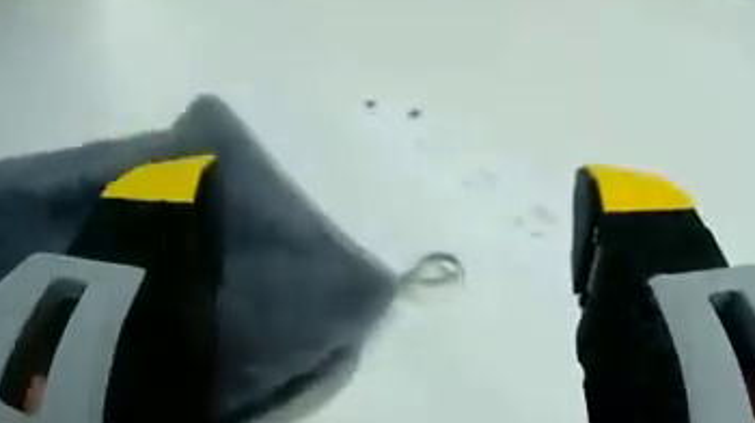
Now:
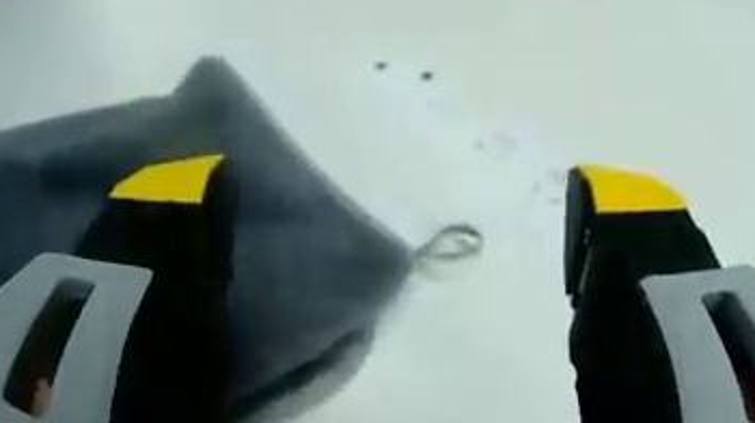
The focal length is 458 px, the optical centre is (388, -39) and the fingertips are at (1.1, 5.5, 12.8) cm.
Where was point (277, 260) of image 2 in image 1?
[273, 285]
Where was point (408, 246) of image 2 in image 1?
[393, 272]
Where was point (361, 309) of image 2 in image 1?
[348, 328]
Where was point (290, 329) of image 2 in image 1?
[281, 346]
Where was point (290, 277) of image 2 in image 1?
[286, 303]
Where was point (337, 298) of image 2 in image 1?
[327, 319]
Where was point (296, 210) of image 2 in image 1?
[290, 239]
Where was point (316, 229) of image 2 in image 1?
[316, 264]
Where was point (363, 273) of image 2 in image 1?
[352, 297]
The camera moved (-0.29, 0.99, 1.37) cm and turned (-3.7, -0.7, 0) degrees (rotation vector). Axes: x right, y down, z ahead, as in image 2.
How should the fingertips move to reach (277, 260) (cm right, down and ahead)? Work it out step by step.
Match in image 1: (273, 285)
Lens distortion: too large to triangulate
Estimated depth ≈ 15.9 cm
Right of the camera ≈ -4.7 cm
Down from the camera ≈ 12.6 cm
From the fingertips = (right, down, depth) - fingertips = (-4.7, 12.6, 15.9) - (1.1, 5.5, 12.8) = (-5.8, 7.1, 3.1) cm
Between the fingers? no
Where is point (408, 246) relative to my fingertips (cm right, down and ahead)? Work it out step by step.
Match in image 1: (393, 272)
Lens distortion: too large to triangulate
Estimated depth ≈ 17.0 cm
Right of the camera ≈ 0.8 cm
Down from the camera ≈ 12.3 cm
From the fingertips = (right, down, depth) - fingertips = (0.8, 12.3, 17.0) - (1.1, 5.5, 12.8) = (-0.3, 6.8, 4.2) cm
Between the fingers? no
